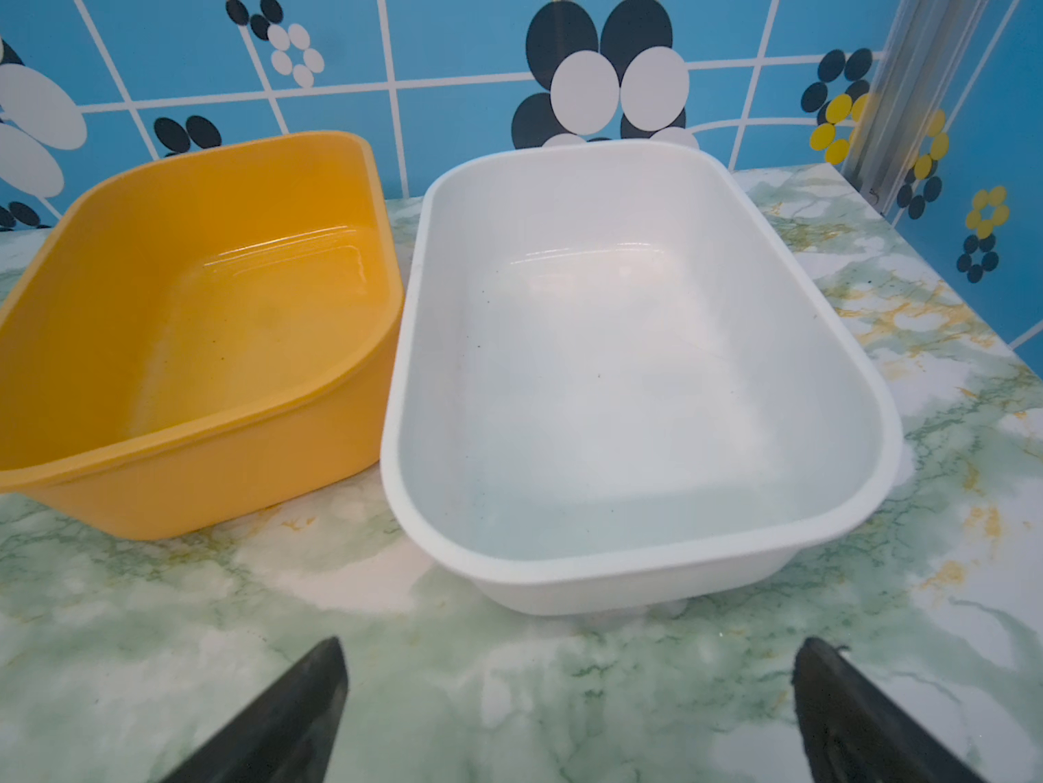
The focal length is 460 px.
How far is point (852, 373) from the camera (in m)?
0.156
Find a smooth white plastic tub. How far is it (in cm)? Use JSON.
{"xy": [644, 427], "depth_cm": 22.5}
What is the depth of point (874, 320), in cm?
26.8
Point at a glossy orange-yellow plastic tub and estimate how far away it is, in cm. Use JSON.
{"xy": [169, 390], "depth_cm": 24.9}
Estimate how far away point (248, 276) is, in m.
0.314
